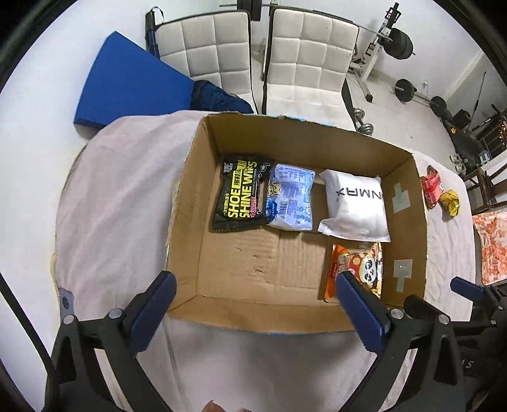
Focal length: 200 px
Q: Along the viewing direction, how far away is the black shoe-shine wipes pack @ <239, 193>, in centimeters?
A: 29.1 centimeters
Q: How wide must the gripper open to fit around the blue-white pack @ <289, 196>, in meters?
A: 0.067 meters
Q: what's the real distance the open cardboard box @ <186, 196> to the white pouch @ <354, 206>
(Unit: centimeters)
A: 22.5 centimeters
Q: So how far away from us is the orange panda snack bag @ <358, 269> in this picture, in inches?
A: 9.1 inches
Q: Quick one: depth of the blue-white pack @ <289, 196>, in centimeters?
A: 27.7 centimeters
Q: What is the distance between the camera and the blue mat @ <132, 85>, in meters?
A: 0.382 meters
